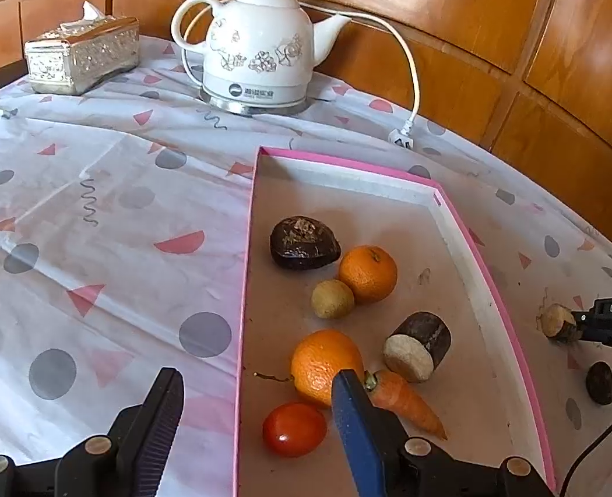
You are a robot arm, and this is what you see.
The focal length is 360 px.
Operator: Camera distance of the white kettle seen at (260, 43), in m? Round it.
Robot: 0.38m
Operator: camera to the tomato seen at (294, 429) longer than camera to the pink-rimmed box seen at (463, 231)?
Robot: no
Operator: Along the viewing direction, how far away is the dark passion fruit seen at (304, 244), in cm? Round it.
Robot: 24cm
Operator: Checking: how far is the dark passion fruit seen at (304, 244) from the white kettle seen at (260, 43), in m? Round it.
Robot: 0.28m
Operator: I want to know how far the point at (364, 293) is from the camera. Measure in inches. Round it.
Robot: 9in
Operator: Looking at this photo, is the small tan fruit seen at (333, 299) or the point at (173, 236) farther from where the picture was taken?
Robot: the point at (173, 236)
